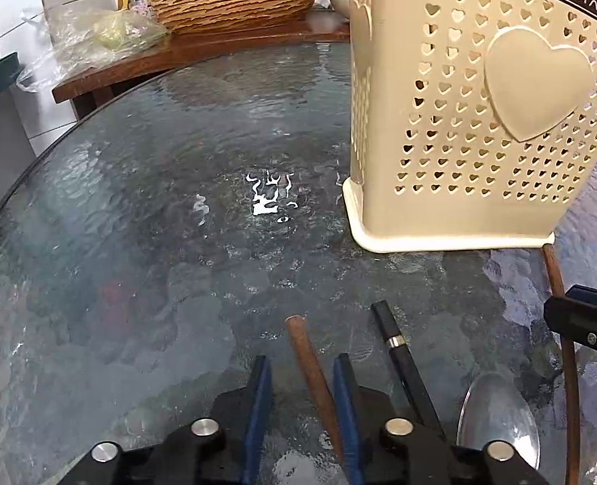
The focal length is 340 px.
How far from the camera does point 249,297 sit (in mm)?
155

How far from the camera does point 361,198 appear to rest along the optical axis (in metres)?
0.170

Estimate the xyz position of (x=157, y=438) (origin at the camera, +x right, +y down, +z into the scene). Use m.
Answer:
(-0.057, 0.076, 0.109)

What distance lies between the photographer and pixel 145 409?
11.7 cm

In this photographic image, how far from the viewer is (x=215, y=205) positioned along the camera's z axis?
202mm

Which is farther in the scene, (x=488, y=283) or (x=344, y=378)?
(x=488, y=283)

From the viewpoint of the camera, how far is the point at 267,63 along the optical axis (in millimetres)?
412

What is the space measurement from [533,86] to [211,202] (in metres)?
0.183

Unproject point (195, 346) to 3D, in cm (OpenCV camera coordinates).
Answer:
(-4.5, 4.5, 13.8)

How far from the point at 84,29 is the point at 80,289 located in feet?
2.240

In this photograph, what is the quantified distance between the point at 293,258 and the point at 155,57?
58.0cm

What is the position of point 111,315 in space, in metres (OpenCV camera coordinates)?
(-0.095, 0.035, 0.149)

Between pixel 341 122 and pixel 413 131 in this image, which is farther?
pixel 341 122

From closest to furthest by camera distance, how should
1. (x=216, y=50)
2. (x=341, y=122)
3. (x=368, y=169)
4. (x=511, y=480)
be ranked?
1. (x=511, y=480)
2. (x=368, y=169)
3. (x=341, y=122)
4. (x=216, y=50)

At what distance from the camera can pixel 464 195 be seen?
0.470 ft

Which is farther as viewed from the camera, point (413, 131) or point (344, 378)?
point (413, 131)

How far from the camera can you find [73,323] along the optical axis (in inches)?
5.74

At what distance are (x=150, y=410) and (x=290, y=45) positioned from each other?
0.541 metres

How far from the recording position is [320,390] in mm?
121

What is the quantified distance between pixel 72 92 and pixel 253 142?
575 mm

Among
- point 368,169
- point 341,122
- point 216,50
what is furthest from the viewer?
point 216,50

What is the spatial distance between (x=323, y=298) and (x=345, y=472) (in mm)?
78

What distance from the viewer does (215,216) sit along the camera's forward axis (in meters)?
0.195
